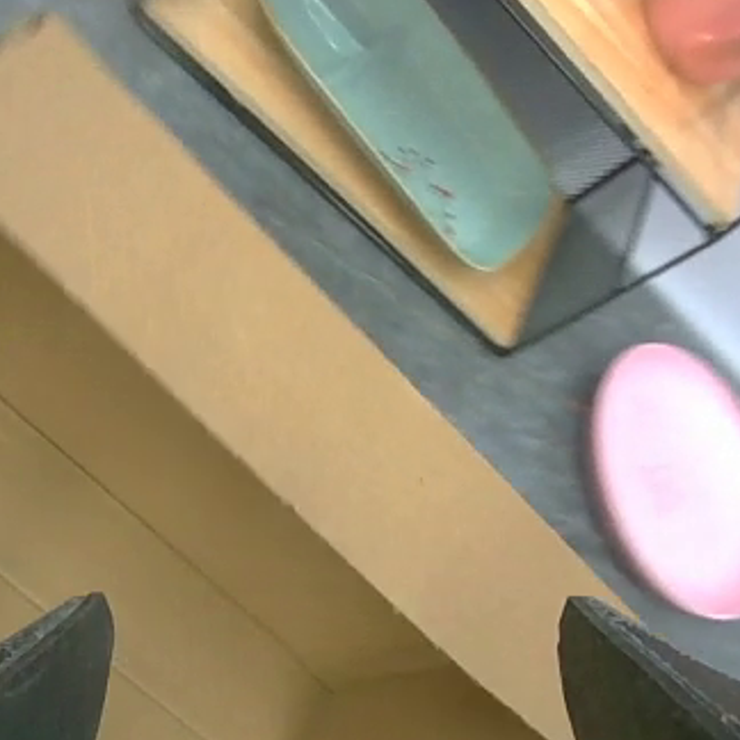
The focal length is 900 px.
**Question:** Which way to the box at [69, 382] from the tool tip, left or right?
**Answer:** Left.

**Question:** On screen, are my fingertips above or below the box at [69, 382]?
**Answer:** Below.

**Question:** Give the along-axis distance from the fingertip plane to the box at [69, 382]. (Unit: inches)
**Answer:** 6.7 inches.

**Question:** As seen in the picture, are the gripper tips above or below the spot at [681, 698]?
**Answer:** Above.

